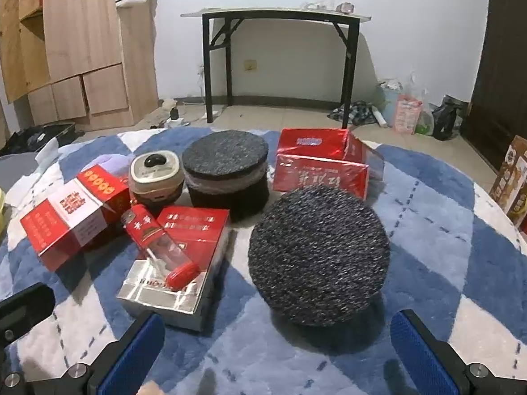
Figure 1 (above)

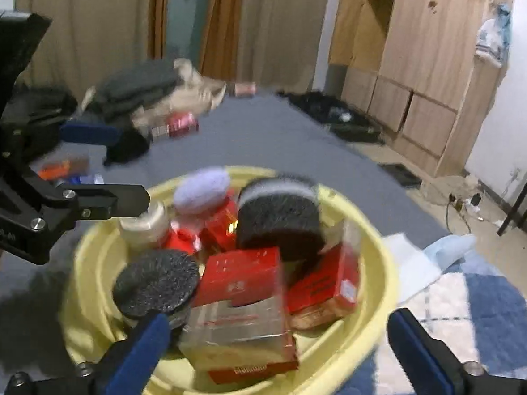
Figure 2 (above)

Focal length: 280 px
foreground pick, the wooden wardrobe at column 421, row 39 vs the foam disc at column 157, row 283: foam disc
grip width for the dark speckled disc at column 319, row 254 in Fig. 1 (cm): 7.3
